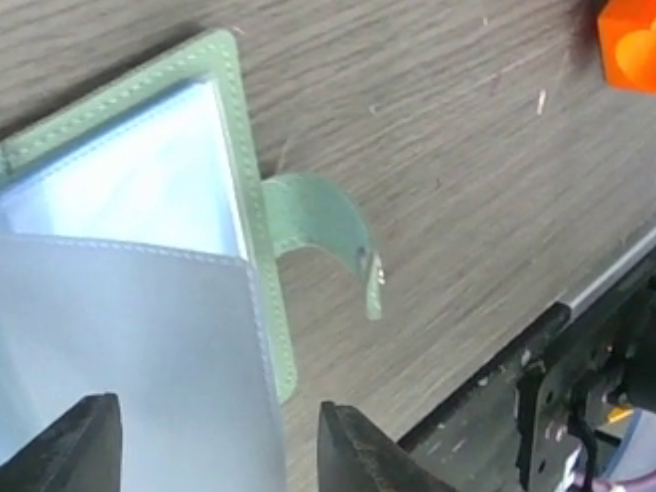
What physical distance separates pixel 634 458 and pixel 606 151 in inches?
8.21

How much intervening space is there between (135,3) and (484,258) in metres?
0.18

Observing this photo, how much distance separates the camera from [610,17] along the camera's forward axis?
12.08 inches

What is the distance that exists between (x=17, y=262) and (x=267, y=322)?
93 mm

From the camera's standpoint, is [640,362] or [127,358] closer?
[127,358]

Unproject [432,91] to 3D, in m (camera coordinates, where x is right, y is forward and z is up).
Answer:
(0.029, 0.260, 0.044)

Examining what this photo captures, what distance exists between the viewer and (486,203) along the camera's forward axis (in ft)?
1.00

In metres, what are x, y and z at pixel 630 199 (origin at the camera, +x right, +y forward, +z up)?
(0.137, 0.416, 0.020)

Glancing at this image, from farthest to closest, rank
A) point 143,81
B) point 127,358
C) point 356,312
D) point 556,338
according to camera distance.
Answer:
1. point 556,338
2. point 356,312
3. point 143,81
4. point 127,358

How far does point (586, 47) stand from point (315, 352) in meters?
0.16

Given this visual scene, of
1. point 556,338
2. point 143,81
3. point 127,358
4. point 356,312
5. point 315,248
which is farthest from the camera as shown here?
point 556,338

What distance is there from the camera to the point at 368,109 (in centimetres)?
23.8

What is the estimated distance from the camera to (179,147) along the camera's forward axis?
0.18 metres

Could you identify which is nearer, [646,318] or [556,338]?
[556,338]

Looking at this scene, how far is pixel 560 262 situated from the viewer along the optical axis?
0.37m

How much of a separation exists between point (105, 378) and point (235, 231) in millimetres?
62

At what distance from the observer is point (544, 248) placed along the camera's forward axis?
0.35 m

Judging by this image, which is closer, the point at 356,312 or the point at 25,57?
the point at 25,57

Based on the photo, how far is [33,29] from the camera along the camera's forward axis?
0.15m

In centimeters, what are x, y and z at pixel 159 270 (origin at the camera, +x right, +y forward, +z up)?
(-2.7, 13.5, -0.4)

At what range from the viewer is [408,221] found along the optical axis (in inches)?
10.64

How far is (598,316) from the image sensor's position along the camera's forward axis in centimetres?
40.3

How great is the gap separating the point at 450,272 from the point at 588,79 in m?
0.10
